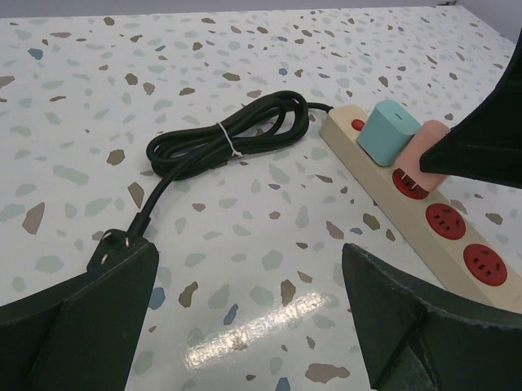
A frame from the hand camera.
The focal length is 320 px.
Please check if the teal plug at pixel 390,128's width goes beyond 3 inches. Yes or no?
=> no
depth from camera for the teal plug at pixel 390,128
Report lengths in inches. Just the number.
=> 10.6
Work out how far the pink plug at pixel 434,129 is from the camera's viewpoint. Report lengths in inches. Just the number.
=> 9.8
